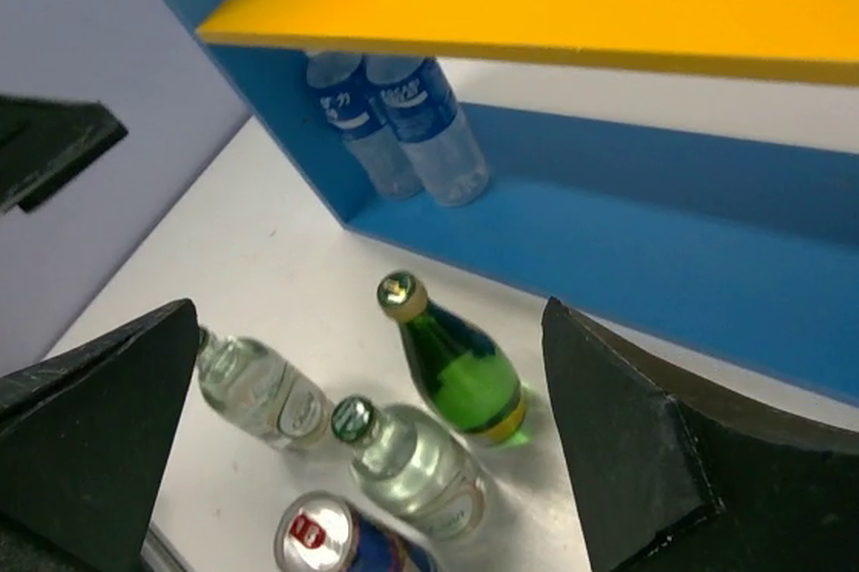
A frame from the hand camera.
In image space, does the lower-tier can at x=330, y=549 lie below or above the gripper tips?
below

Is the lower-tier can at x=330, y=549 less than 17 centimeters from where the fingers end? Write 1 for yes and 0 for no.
0

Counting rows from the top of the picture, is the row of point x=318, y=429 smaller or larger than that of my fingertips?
larger

